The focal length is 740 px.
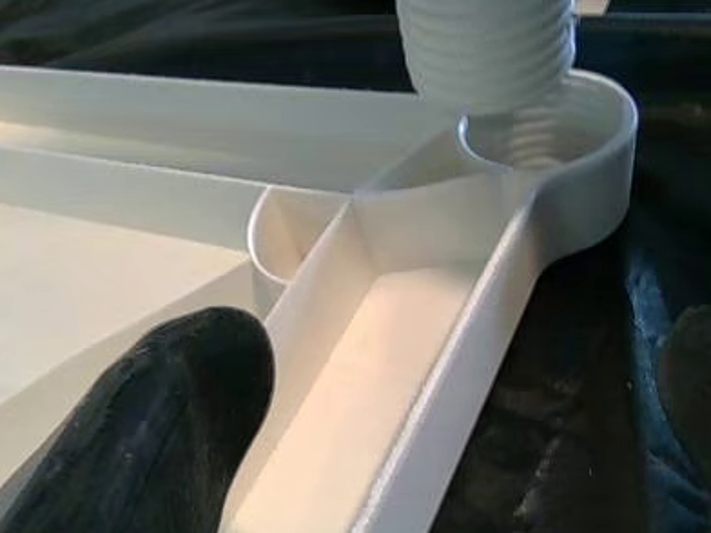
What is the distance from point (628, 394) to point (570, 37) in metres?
0.103

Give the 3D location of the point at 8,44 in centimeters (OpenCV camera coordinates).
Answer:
(-24.0, -15.4, 52.5)

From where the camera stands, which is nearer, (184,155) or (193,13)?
(184,155)

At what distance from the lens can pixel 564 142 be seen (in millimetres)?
252

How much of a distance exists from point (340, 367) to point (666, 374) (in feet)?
0.443

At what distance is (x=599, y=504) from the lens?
18.5cm

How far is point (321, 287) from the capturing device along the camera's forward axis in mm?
222

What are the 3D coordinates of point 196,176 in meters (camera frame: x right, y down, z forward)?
(-0.055, -0.031, 0.260)

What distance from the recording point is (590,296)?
0.765 feet

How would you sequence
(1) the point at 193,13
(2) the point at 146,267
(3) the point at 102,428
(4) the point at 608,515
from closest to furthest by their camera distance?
1. (3) the point at 102,428
2. (4) the point at 608,515
3. (2) the point at 146,267
4. (1) the point at 193,13

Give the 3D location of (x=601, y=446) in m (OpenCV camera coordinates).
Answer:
(0.068, 0.050, 0.196)

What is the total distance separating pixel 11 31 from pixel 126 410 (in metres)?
0.553

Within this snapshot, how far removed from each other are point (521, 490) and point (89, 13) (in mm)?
487

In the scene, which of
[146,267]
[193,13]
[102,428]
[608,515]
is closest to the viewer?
[102,428]

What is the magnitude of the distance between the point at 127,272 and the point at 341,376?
4.03 inches

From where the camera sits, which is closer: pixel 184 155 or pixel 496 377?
pixel 496 377

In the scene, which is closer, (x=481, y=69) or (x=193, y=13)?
(x=481, y=69)

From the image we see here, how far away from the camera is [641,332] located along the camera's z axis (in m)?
0.219

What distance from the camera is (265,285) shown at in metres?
0.224

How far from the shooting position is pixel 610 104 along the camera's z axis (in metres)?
0.241

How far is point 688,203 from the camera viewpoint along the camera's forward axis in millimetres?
250

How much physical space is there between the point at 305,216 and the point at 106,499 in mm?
182

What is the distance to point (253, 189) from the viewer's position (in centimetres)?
25.1
